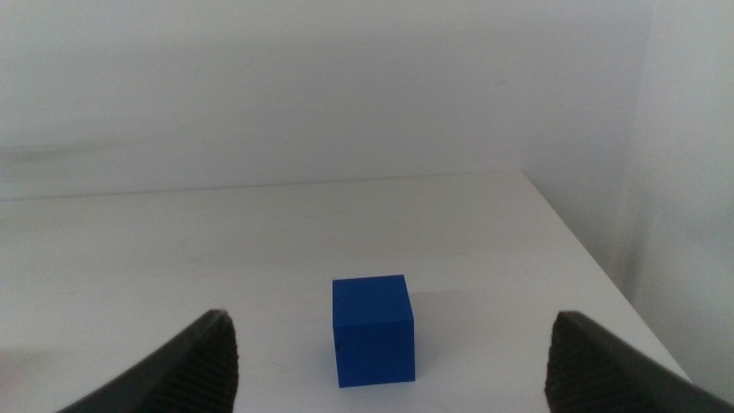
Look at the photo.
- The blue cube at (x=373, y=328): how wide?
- Roughly 4.8 cm
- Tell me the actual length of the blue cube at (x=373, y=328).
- Roughly 6.9 cm
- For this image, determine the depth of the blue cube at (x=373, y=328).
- Roughly 31.3 cm
